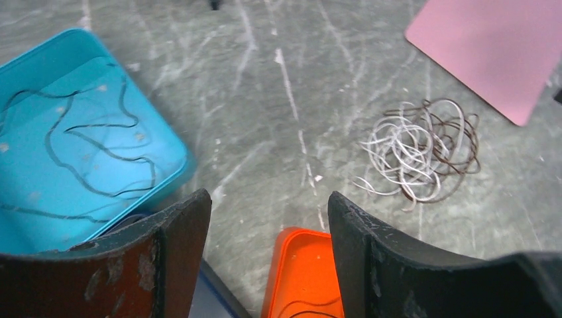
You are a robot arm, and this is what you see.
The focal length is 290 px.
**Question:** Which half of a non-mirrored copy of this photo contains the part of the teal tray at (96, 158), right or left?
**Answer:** Left

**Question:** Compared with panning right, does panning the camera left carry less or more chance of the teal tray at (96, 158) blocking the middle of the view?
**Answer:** More

